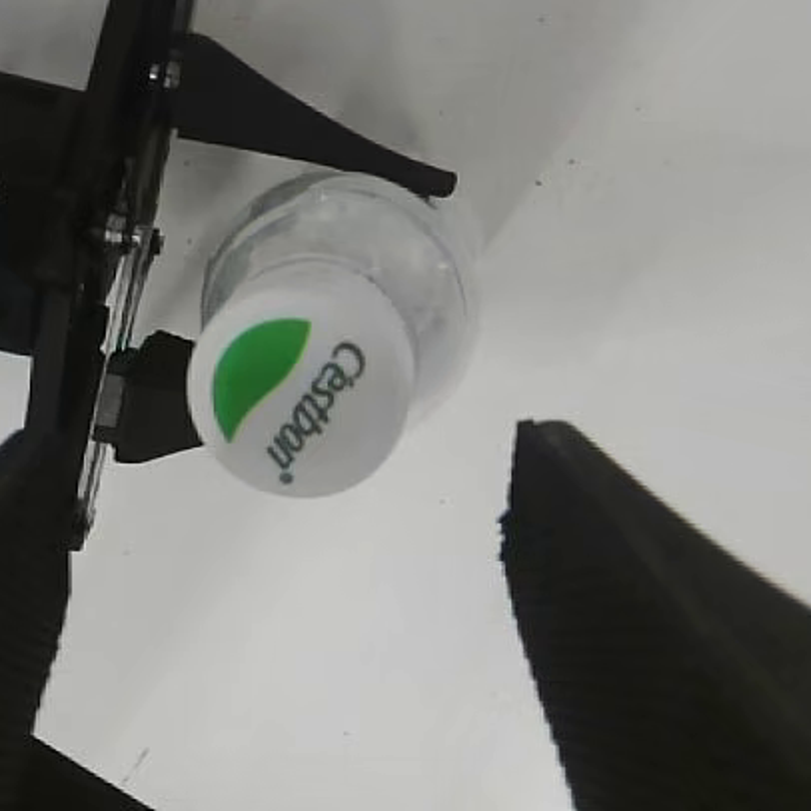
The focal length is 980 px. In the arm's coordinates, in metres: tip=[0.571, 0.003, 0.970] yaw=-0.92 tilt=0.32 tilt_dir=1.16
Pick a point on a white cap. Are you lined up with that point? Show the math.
White cap: at (302, 370)
Spot straight below the gripper: (309, 452)
Error right in the image ~ -0.001 m
Error up in the image ~ 0.012 m
Image right, in the arm's axes = (cos(yaw), sin(yaw)) = (cos(-0.92), sin(-0.92)) = (0.606, -0.796)
Image up, in the arm's axes = (-sin(yaw), cos(yaw)) = (0.796, 0.606)
Move = error right * image right + error up * image up = -0.001 * (0.606, -0.796) + 0.012 * (0.796, 0.606) = (0.009, 0.008) m
New position = tip + move = (0.571, 0.003) + (0.009, 0.008) = (0.580, 0.011) m
Length of the move = sqrt(0.009**2 + 0.008**2) = 0.012 m
Lined up (within 0.02 m)? 0.012 < 0.02, so yes
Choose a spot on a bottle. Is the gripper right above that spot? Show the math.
Bottle: at (338, 290)
Spot straight below the gripper: (309, 452)
Error right in the image ~ 0.004 m
Error up in the image ~ 0.023 m
Image right, in the arm's axes = (cos(yaw), sin(yaw)) = (cos(-0.92), sin(-0.92)) = (0.606, -0.796)
Image up, in the arm's axes = (-sin(yaw), cos(yaw)) = (0.796, 0.606)
Move = error right * image right + error up * image up = 0.004 * (0.606, -0.796) + 0.023 * (0.796, 0.606) = (0.021, 0.011) m
New position = tip + move = (0.571, 0.003) + (0.021, 0.011) = (0.592, 0.014) m
Length of the move = sqrt(0.021**2 + 0.011**2) = 0.024 m
Lined up (within 0.02 m)? 0.024 >= 0.02, so no
